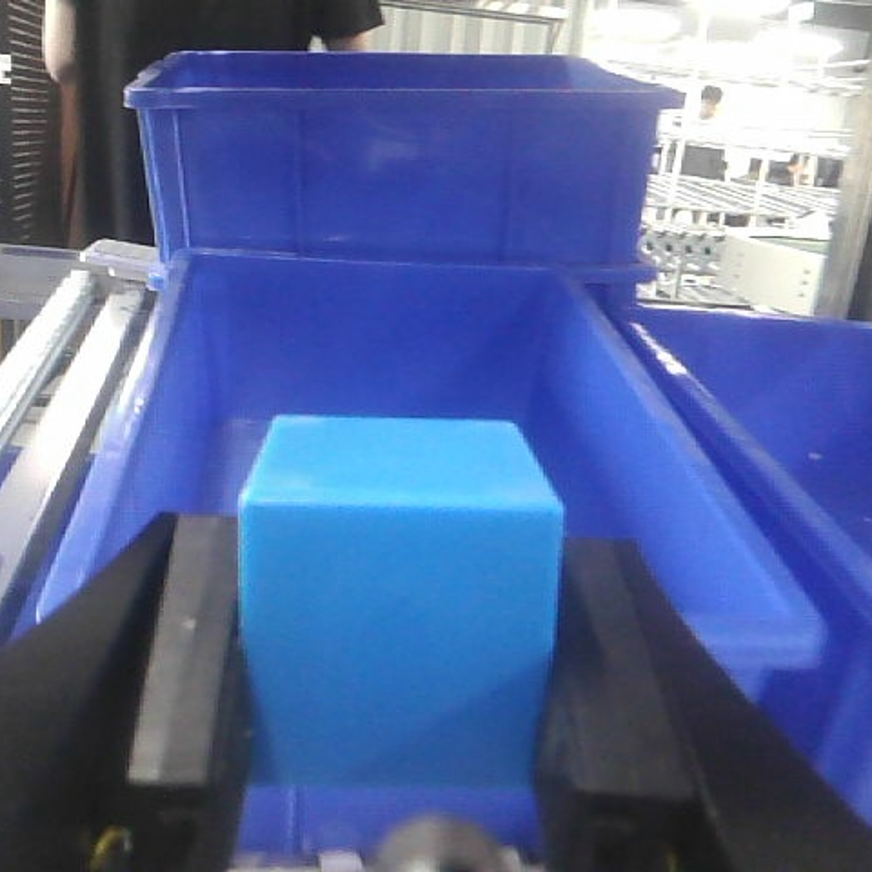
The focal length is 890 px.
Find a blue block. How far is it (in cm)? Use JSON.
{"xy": [402, 536], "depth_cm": 9.6}
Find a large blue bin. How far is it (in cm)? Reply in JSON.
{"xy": [253, 340], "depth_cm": 78.3}
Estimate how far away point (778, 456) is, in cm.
89.1
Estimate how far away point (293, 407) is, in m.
0.81
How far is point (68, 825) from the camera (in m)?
0.07
